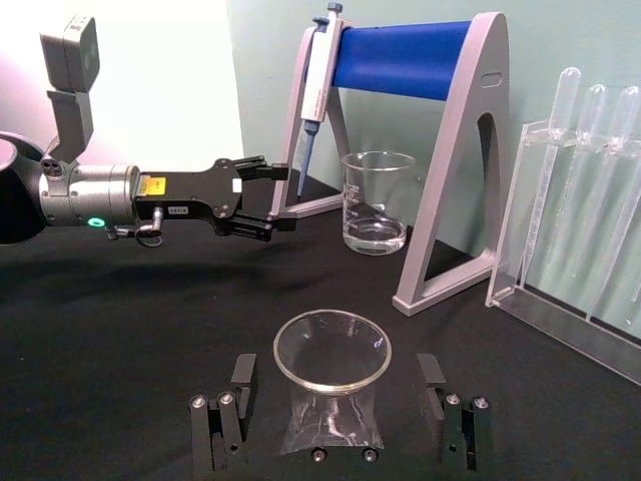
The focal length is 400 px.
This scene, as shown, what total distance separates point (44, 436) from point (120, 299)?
17.2 cm

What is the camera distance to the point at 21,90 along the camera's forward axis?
820 millimetres

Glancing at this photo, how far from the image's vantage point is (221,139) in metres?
1.065

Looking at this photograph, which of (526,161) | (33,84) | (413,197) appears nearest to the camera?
(526,161)

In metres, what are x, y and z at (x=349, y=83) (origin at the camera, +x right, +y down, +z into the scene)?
(0.037, -0.189, 0.472)

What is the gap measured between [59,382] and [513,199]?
428mm

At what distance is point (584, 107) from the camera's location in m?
0.307

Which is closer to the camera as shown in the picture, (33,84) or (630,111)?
(630,111)

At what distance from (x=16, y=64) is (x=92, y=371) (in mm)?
781

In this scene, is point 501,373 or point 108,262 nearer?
point 501,373

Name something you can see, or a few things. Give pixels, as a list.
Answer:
- flask (331, 400)

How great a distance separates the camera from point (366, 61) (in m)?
0.446

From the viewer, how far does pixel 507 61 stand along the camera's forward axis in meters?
0.343

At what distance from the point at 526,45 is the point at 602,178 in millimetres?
153

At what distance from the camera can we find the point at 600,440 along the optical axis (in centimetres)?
27.1

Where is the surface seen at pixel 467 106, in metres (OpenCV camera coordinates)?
(0.128, -0.116, 0.338)

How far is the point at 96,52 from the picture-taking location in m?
0.290

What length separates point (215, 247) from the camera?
1.776 feet
